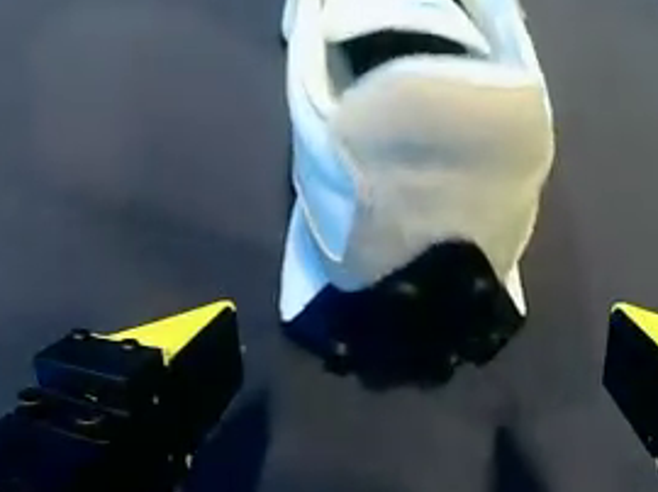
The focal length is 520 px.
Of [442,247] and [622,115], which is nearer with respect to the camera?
[442,247]

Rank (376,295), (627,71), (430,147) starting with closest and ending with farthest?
(430,147)
(376,295)
(627,71)

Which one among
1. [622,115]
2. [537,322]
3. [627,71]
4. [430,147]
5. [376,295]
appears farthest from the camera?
[627,71]

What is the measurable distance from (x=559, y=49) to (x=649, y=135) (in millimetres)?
84

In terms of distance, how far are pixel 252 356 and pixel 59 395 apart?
0.382ft

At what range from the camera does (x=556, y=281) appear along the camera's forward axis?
0.679ft

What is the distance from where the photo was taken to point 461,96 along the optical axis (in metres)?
0.100

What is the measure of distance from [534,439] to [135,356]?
14.8cm

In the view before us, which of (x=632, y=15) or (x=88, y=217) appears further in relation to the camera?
(x=632, y=15)

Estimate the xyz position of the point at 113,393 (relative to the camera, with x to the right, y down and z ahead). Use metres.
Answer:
(-0.037, 0.026, 0.080)

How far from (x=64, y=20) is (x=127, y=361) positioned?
0.305 meters

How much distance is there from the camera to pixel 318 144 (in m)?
0.130

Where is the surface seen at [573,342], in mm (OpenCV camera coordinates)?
(98, 44, 193)

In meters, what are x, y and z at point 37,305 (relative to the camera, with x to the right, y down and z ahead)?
(-0.128, 0.033, 0.199)

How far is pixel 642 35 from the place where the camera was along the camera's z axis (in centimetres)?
30.0

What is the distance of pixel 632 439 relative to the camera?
169mm

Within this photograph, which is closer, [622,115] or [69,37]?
[622,115]

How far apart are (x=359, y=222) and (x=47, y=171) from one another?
0.621 feet

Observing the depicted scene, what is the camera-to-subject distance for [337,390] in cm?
18.6

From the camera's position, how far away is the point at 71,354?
8.8cm

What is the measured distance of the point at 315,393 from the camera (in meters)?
0.186

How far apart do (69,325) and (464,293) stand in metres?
0.160

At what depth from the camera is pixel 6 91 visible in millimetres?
262
